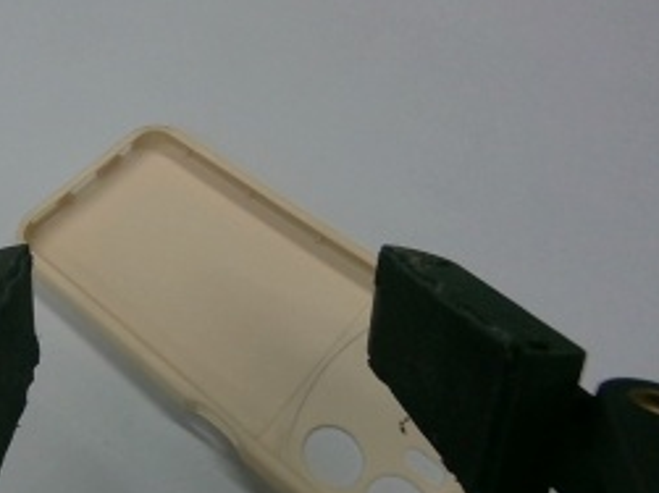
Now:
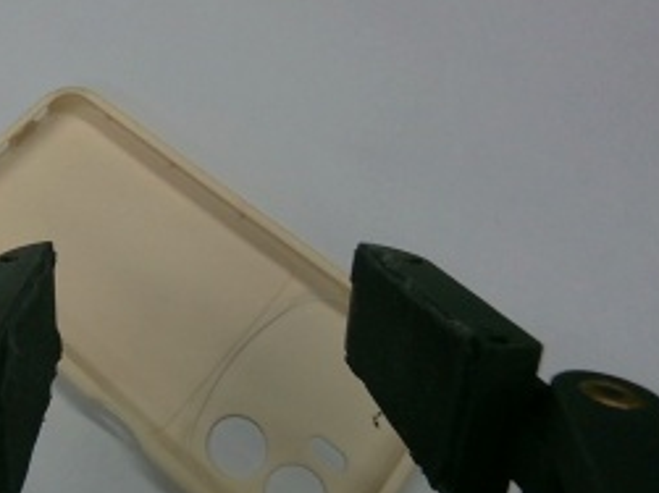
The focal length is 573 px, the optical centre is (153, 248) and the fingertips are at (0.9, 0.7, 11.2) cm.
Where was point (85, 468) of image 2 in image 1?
[180, 475]
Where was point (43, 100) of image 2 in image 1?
[129, 137]
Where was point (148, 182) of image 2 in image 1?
[229, 211]
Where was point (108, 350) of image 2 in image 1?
[200, 362]
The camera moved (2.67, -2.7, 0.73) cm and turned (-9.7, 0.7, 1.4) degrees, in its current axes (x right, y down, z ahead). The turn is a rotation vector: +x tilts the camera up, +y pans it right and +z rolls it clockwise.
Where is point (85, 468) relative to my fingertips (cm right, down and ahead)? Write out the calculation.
In image 1: (180, 475)
Lens distortion: small
Corrected for the turn = (180, 475) rotated by (9.7, -0.7, -1.4) degrees = (176, 368)
Disparity in y = 368 - 468 = -100 px
Pixels from centre = 368 - 248 = 120 px
Depth = (focal length · move down - pixels from centre · move ahead) / disparity = (573 · (-2.7) - 120 · 0.73) / (-100) = (-1547.1 - 87.6) / (-100) = -1634.7 / (-100) = 16.3 cm
Right of the camera = (x - centre x) · depth / focal length = (85 - 153) · 16.3 / 573 = -1.9 cm
Down from the camera = (y - centre y) · depth / focal length = (468 - 248) · 16.3 / 573 = 6.3 cm
Offset = (right, down, depth) - fingertips = (-1.9, 6.3, 16.3) - (0.9, 0.7, 11.2) = (-2.8, 5.6, 5.1) cm
Would the fingertips close on that exact spot? no
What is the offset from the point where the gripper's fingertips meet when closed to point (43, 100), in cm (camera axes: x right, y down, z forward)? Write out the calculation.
In image 1: (129, 137)
Lens distortion: small
Corrected for the turn = (129, 137) rotated by (9.7, -0.7, -1.4) degrees = (117, 33)
Disparity in x = 117 - 43 = 74 px
Pixels from centre = 117 - 153 = -36 px
Depth = (focal length · move right - pixels from centre · move ahead) / disparity = (573 · 2.67 - (-36) · 0.73) / 74 = (1529.91 - (-26.28)) / 74 = 1556.19 / 74 = 21.0 cm
Right of the camera = (x - centre x) · depth / focal length = (43 - 153) · 21.0 / 573 = -4.0 cm
Down from the camera = (y - centre y) · depth / focal length = (100 - 248) · 21.0 / 573 = -5.4 cm
Offset = (right, down, depth) - fingertips = (-4.0, -5.4, 21.0) - (0.9, 0.7, 11.2) = (-4.9, -6.1, 9.8) cm
Would the fingertips close on that exact spot? no
